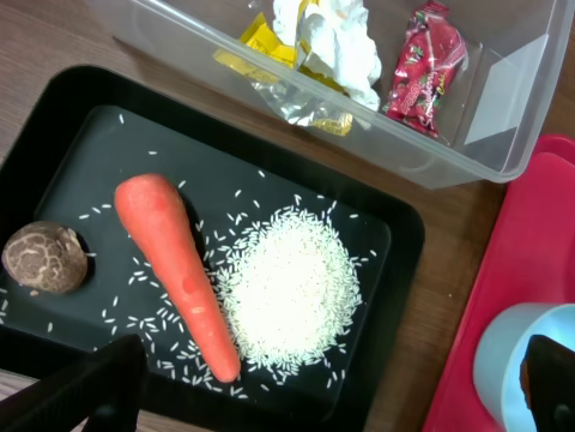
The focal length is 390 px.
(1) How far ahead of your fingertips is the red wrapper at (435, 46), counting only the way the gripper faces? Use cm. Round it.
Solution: About 28 cm along the axis.
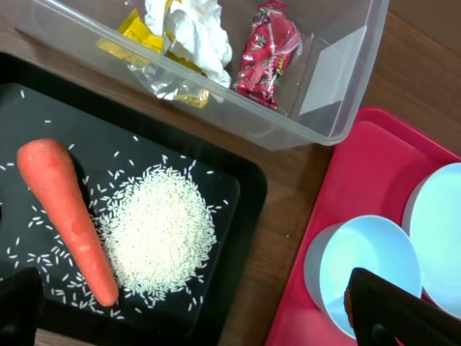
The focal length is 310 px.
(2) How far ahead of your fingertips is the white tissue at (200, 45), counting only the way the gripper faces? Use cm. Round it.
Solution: About 24 cm along the axis.
